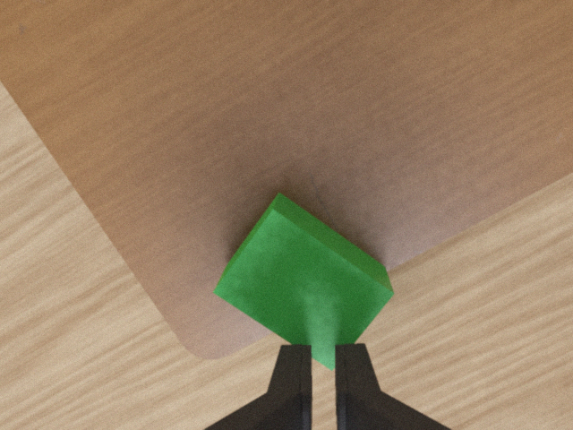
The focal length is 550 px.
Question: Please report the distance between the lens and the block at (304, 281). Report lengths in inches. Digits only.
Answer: 6.0

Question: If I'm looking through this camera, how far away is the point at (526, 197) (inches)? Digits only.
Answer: 6.7

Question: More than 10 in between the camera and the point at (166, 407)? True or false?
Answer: false

